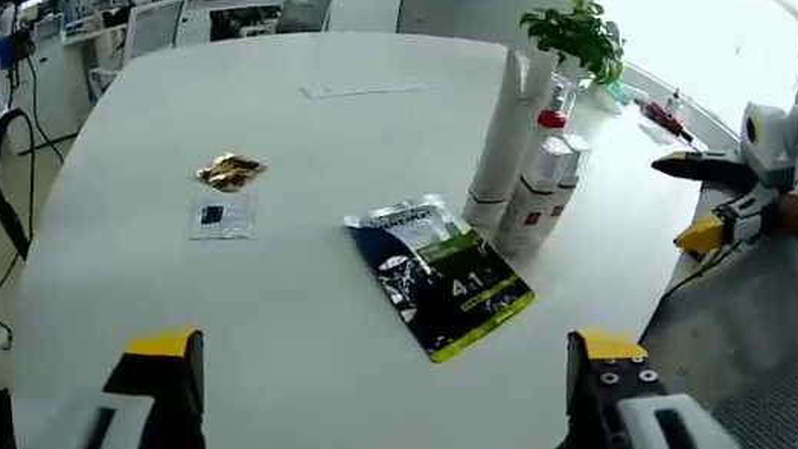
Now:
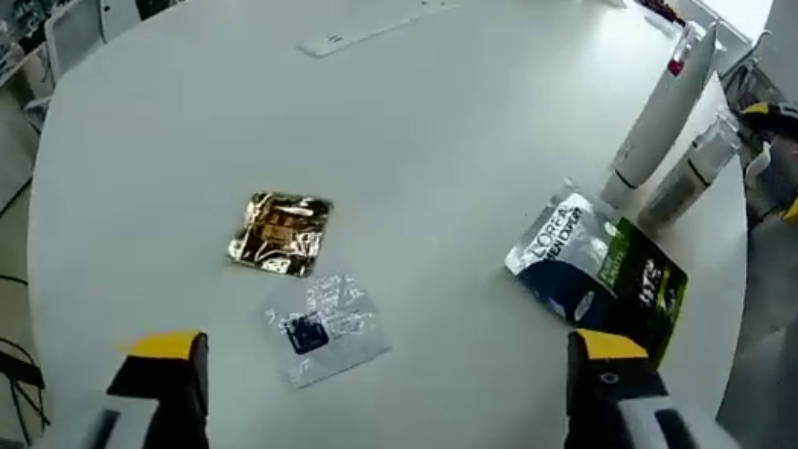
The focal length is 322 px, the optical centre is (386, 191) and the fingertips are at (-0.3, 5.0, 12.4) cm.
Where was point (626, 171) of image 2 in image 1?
[474, 186]
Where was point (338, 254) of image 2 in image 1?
[255, 191]
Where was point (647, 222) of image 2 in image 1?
[496, 238]
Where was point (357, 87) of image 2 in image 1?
[322, 118]
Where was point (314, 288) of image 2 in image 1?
[231, 198]
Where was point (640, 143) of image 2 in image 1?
[483, 161]
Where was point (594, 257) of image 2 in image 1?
[423, 241]
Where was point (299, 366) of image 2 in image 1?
[198, 229]
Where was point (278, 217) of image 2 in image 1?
[231, 162]
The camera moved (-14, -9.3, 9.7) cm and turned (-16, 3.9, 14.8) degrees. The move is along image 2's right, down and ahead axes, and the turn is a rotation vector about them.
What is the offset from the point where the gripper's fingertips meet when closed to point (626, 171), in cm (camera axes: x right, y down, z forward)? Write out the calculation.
Match in image 1: (474, 186)
Lens distortion: too large to triangulate
Estimated depth: about 20.2 cm
Right of the camera: about 19.0 cm
Down from the camera: about -1.6 cm
Offset = (right, down, depth) - fingertips = (19.0, -1.6, 20.2) - (-0.3, 5.0, 12.4) = (19.3, -6.6, 7.8) cm
Between the fingers? no
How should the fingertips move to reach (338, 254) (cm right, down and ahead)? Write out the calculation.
Match in image 1: (255, 191)
Lens distortion: too large to triangulate
Estimated depth: about 20.9 cm
Right of the camera = (x - centre x) * depth / focal length = (338 - 386) * 20.9 / 322 = -3.1 cm
Down from the camera = (y - centre y) * depth / focal length = (254 - 191) * 20.9 / 322 = 4.1 cm
Offset = (right, down, depth) - fingertips = (-3.1, 4.1, 20.9) - (-0.3, 5.0, 12.4) = (-2.8, -0.9, 8.5) cm
Between the fingers? no
